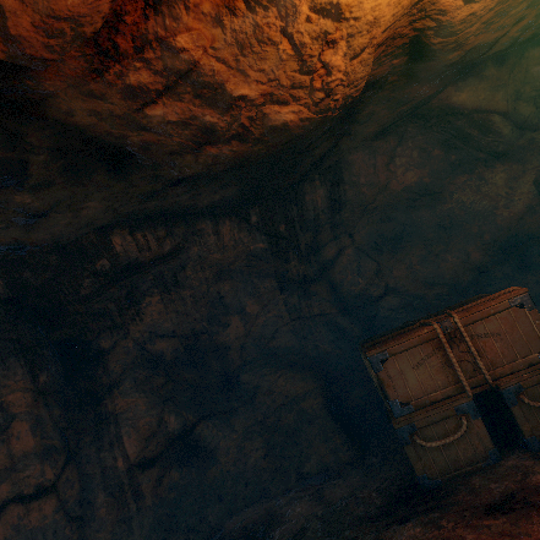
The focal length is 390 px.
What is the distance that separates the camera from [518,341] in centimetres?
457

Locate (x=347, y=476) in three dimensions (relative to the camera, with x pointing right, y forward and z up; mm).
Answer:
(1183, 5940, -3165)

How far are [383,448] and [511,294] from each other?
3381 mm

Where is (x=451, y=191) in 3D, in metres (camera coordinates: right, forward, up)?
(3.82, 8.21, 1.64)

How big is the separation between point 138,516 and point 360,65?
715 centimetres

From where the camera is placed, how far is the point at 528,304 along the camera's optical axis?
457cm

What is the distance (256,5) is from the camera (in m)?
3.23

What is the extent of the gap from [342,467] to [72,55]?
6.43 m

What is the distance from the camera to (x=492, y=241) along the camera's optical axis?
7732 millimetres

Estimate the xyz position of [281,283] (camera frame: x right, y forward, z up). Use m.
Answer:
(0.26, 8.85, -0.31)

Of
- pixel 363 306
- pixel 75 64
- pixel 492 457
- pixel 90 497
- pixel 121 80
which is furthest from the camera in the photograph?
pixel 363 306

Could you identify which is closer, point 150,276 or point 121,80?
point 121,80

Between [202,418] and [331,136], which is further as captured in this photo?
[202,418]

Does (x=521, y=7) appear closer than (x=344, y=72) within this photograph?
No

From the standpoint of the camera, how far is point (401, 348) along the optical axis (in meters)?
4.82

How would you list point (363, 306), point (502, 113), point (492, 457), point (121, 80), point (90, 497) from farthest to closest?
point (363, 306)
point (502, 113)
point (90, 497)
point (492, 457)
point (121, 80)

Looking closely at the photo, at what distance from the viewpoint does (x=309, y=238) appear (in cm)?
867

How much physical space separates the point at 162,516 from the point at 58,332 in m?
3.63

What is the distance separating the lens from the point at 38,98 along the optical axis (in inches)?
144

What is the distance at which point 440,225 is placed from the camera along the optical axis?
27.7 ft

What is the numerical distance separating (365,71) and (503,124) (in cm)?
426

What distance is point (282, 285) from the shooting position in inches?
350

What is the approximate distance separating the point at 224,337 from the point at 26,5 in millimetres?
7063
